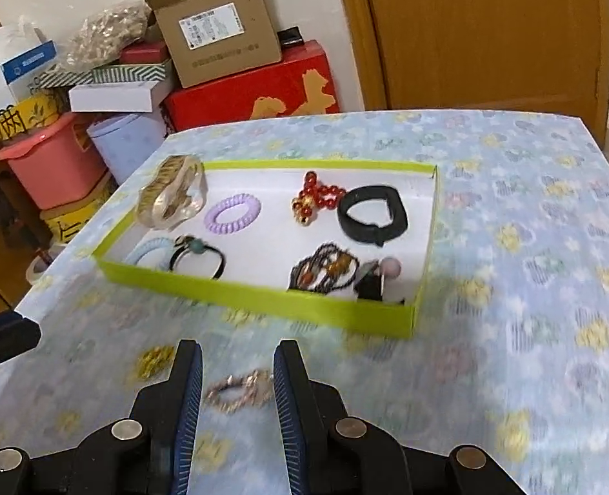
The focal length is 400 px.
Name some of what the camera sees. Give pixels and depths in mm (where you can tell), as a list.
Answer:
- gold clip (169, 195): 360 mm
- floral cloth (560, 337): 213 mm
- gold chain bracelet (240, 392)
- tray (257, 302): 268 mm

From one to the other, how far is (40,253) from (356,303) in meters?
0.984

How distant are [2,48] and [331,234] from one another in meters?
0.968

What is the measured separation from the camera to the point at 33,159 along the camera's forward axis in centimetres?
78.0

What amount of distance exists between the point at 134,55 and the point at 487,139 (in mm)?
745

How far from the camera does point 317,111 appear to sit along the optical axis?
93.1cm

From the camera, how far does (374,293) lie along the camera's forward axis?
0.834 feet

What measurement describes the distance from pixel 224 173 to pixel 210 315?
174mm

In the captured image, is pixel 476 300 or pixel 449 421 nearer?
pixel 449 421

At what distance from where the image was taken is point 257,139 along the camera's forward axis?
50.0 cm

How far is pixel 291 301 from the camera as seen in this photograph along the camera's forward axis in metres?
0.253

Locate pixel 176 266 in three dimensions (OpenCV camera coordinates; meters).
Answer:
(-0.112, 0.016, 0.335)

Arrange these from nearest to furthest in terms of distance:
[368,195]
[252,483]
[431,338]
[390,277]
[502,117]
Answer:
[252,483]
[431,338]
[390,277]
[368,195]
[502,117]

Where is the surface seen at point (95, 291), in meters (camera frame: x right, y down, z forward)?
(-0.196, 0.042, 0.335)

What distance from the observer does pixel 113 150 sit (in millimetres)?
833

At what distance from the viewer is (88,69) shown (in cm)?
71.8

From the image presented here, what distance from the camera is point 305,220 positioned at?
0.340m

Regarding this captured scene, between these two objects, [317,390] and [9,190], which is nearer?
[317,390]
